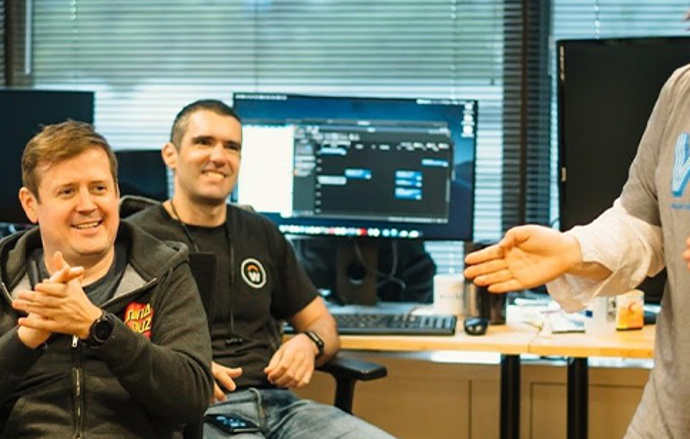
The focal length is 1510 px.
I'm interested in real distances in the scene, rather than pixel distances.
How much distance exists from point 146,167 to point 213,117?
0.56 meters

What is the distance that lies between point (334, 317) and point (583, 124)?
77 cm

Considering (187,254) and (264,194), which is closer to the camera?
(187,254)

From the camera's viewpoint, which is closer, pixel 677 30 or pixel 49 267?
pixel 49 267

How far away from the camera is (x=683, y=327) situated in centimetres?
215

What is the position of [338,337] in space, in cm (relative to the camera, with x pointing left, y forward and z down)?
(2, 355, 28)

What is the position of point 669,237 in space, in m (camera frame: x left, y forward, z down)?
(-0.47, 2.18, 0.03)

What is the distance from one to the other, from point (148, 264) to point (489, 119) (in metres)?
1.74

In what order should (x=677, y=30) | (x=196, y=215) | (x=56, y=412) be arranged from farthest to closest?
(x=677, y=30), (x=196, y=215), (x=56, y=412)

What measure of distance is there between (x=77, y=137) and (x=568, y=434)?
1.69 metres

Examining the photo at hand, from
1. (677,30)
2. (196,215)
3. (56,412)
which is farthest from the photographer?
(677,30)

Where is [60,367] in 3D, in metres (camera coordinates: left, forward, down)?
(0.51, 2.67, 0.26)

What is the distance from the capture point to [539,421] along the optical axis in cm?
396

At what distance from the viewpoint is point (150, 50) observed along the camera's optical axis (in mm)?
4482

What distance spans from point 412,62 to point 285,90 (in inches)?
15.0

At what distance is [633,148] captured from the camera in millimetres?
3683

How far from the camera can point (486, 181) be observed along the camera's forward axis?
4.31 m

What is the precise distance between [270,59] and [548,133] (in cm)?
83

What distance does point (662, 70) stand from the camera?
3687 millimetres

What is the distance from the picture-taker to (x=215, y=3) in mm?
4435

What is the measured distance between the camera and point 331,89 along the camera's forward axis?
4382mm

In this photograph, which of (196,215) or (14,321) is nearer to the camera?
(14,321)

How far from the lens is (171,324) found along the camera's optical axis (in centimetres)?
277
